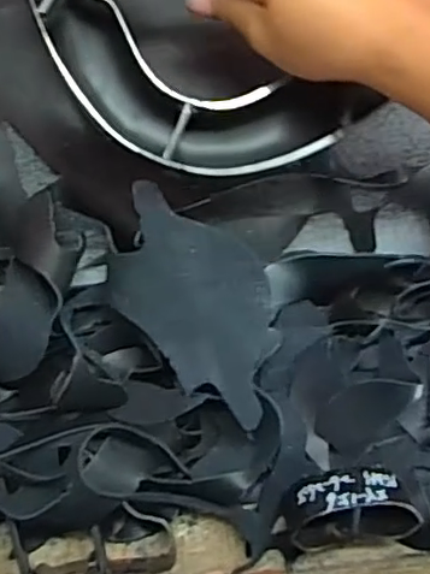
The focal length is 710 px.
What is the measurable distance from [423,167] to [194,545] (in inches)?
11.14

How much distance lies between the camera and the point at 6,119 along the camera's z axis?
43.8 centimetres

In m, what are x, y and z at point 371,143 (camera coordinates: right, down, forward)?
(0.102, -0.094, 0.465)

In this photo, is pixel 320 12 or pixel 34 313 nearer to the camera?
pixel 320 12

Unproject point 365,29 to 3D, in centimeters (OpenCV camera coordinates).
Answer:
(7.1, -12.2, 33.3)

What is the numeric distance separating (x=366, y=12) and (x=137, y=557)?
34.0cm

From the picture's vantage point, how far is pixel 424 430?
462 millimetres

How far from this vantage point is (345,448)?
17.79 inches

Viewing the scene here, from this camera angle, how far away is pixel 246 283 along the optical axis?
16.77 inches

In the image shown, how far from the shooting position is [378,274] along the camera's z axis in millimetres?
466

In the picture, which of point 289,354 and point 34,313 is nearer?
point 34,313

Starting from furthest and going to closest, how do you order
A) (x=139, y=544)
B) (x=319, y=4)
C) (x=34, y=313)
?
(x=139, y=544) > (x=34, y=313) > (x=319, y=4)

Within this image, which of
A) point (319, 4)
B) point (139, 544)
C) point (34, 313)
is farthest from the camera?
point (139, 544)

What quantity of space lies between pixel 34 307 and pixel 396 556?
0.278 meters

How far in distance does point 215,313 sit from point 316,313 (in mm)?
78

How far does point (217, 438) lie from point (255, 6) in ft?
0.829

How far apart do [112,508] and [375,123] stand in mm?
293

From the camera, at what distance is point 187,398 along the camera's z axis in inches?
16.14

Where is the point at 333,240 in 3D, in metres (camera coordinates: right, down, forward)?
(0.075, -0.030, 0.452)

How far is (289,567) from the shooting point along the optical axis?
0.452 meters

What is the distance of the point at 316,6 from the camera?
335 millimetres

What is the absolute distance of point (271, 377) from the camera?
0.461 meters
